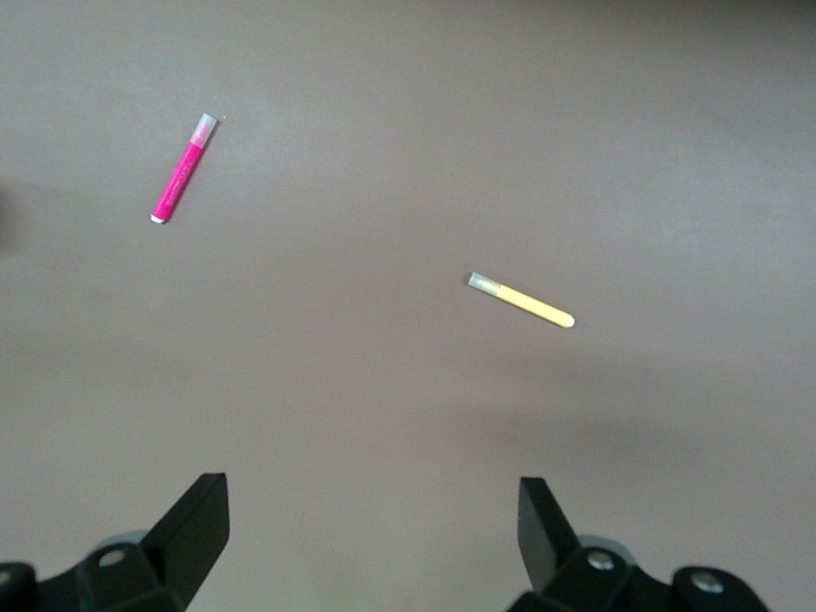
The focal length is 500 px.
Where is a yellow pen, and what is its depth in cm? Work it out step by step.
Pixel: (520, 301)
Endpoints: (470, 278), (574, 325)
Size in pixels = √((574 - 470)² + (325 - 278)²) = 114 px
True size ≈ 13.7 cm
Depth = focal length × true size / size in pixels = 500 × 13.7 / 114 = 60.1 cm
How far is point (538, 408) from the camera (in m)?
0.607
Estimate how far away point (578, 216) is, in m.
0.568
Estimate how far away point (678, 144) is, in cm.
55.5
